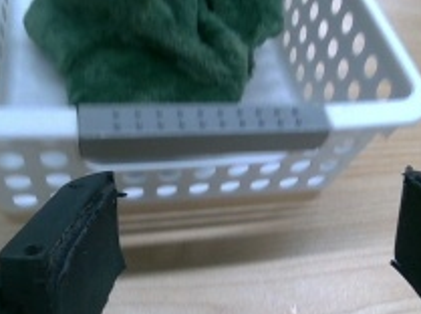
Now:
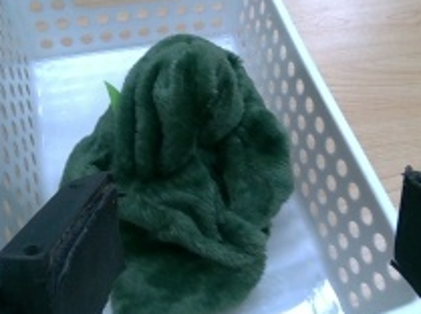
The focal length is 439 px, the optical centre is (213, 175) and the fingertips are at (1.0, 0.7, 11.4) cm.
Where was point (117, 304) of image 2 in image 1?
[75, 95]
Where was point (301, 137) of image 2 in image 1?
out of view
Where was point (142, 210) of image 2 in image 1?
out of view
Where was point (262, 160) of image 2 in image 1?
out of view
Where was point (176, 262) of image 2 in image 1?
[147, 59]
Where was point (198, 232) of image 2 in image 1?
[175, 21]
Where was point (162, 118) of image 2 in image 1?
out of view
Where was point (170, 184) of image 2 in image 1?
out of view
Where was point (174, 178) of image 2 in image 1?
out of view
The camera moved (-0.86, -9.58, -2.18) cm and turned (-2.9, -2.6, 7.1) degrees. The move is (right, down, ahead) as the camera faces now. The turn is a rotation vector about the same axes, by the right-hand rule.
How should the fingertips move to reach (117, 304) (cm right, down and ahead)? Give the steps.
Same point in image 1: (75, 95)
Lens distortion: small
Corrected for the turn = (75, 95) rotated by (2.9, 2.6, -7.1) degrees = (85, 90)
Parallax in y = 90 − 304 = -214 px
Pixels from centre = 90 − 175 = -85 px
Depth = (focal length × move down − pixels from centre × move ahead) ÷ parallax = (439 × (-9.58) − (-85) × (-2.18)) ÷ (-214) = (-4205.62 − 185.3) ÷ (-214) = -4390.92 ÷ (-214) = 20.5 cm
Right of the camera = (x − centre x) × depth ÷ focal length = (117 − 213) × 20.5 ÷ 439 = -4.5 cm
Down from the camera = (y − centre y) × depth ÷ focal length = (304 − 175) × 20.5 ÷ 439 = 6.0 cm
Offset = (right, down, depth) − fingertips = (-4.5, 6.0, 20.5) − (1.0, 0.7, 11.4) = (-5.5, 5.3, 9.1) cm
Is that point where the fingertips would close? no
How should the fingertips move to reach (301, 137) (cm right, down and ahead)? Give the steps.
Same point in image 1: out of view, so can't triangulate
Depth ≈ 26.1 cm
Right of the camera = (x − centre x) × depth ÷ focal length = (301 − 213) × 26.1 ÷ 439 = 5.2 cm
Down from the camera = (y − centre y) × depth ÷ focal length = (137 − 175) × 26.1 ÷ 439 = -2.3 cm
Offset = (right, down, depth) − fingertips = (5.2, -2.3, 26.1) − (1.0, 0.7, 11.4) = (4.2, -3.0, 14.7) cm
Is that point where the fingertips would close? no
